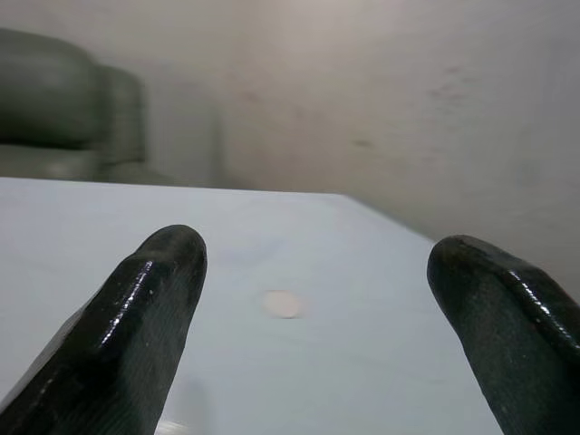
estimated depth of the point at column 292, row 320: 0.37 meters.
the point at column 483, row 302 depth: 0.08 meters.
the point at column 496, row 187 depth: 0.78 meters.
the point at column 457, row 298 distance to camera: 0.09 meters.
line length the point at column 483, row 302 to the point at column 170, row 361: 0.07 meters.
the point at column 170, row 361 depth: 0.08 meters.
